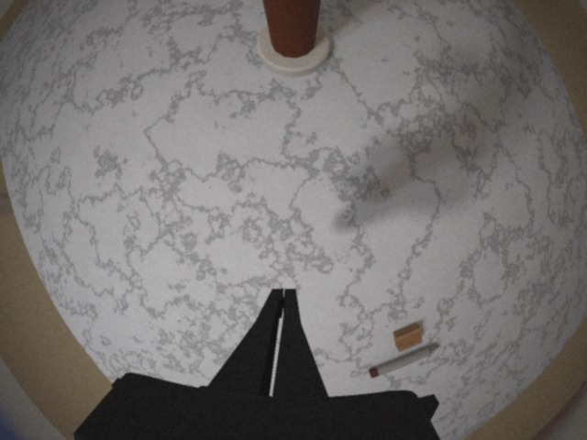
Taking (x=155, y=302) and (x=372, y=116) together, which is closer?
(x=372, y=116)

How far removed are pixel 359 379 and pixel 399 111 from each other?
0.395 meters

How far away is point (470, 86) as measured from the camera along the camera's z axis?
26.6cm

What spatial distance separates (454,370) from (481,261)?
0.213 meters

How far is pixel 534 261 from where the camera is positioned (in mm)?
299

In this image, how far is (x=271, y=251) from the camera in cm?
29.9

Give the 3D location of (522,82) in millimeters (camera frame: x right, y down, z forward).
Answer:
(412, -247, 258)

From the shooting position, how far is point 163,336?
31.9 cm

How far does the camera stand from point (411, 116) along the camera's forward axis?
276 mm

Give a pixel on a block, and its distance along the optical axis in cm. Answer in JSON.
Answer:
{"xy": [407, 336], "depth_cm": 29.6}

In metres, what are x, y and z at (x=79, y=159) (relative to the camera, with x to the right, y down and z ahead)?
(-0.345, -0.098, 0.285)

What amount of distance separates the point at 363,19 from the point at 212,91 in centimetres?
23.4

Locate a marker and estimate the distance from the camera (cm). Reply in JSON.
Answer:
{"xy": [402, 361], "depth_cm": 30.6}

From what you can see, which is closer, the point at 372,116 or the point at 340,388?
the point at 372,116

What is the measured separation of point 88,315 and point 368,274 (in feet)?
1.588

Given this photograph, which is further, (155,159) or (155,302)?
(155,302)

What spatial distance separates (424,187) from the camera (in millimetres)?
287

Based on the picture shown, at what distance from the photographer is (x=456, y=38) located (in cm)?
25.5

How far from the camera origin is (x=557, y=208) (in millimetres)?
286
